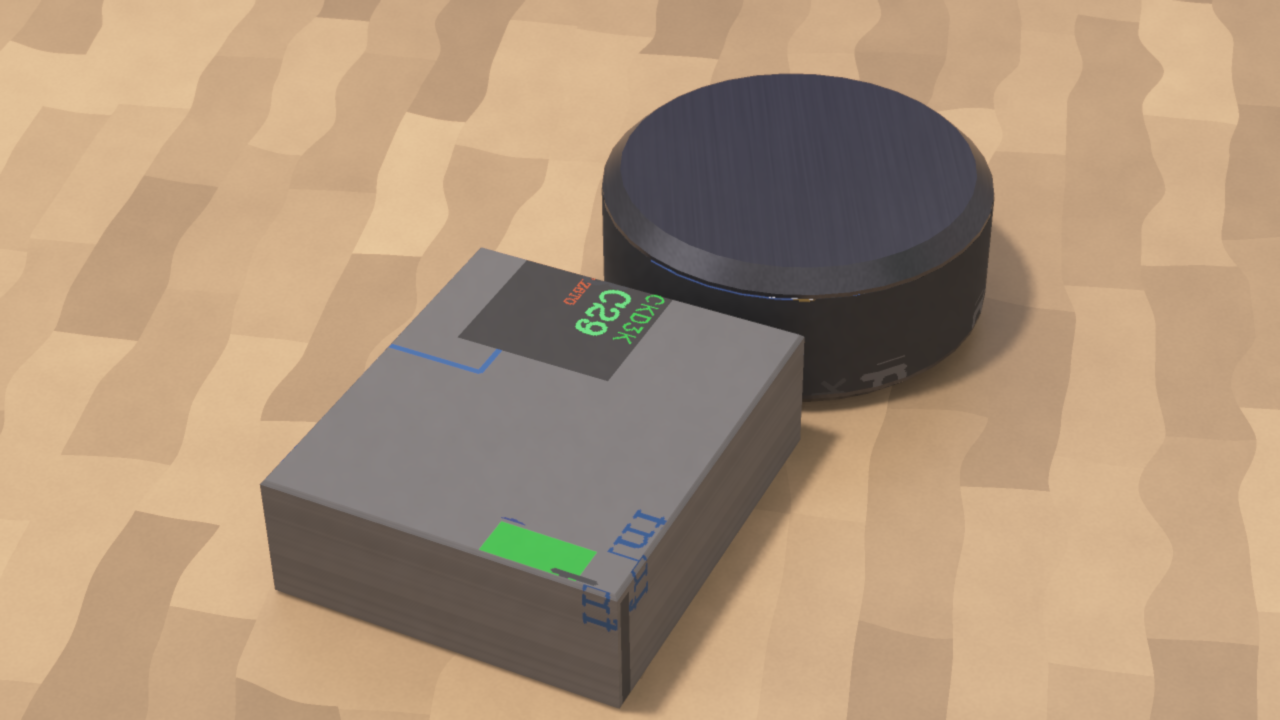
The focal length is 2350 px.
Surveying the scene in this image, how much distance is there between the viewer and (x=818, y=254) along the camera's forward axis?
48.2cm

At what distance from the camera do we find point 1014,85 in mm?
602

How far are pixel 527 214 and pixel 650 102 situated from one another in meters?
0.058

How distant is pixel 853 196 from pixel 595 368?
0.074 m

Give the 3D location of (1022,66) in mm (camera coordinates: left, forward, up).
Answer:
(-99, 609, 76)

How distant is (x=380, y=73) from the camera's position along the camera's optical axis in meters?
0.610

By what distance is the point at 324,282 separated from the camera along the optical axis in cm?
53.7

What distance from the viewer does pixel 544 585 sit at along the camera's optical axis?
41.8cm

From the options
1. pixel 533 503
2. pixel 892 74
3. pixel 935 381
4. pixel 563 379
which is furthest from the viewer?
pixel 892 74

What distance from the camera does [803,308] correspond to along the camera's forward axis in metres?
0.480

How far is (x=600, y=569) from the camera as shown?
0.418 m

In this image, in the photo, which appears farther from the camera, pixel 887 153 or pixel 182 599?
pixel 887 153

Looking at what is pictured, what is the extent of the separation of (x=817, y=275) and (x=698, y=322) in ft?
0.086

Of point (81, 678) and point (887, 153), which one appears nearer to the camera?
point (81, 678)

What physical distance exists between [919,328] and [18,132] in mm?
240

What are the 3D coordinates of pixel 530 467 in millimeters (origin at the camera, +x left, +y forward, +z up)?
(20, 440, -20)

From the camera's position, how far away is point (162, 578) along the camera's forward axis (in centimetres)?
45.9
